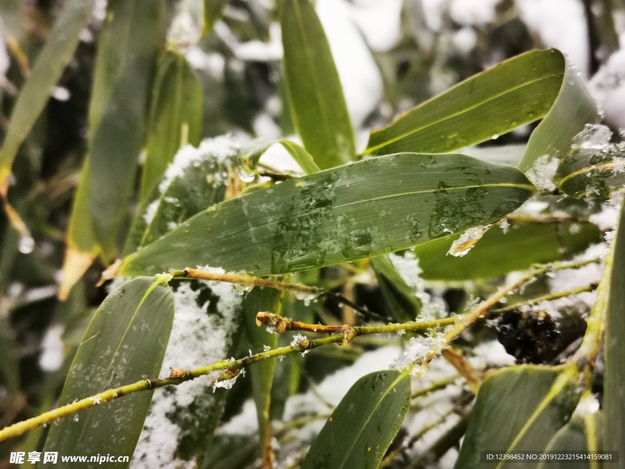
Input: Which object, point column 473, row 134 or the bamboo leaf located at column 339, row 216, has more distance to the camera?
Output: point column 473, row 134
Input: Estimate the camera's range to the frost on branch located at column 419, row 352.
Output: approx. 11.0 cm
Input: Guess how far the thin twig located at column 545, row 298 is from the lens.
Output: approx. 12.1 cm
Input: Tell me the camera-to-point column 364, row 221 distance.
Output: approx. 10.6 cm
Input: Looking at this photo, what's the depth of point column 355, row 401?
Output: approx. 11.5 cm
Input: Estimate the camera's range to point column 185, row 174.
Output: approx. 15.1 cm
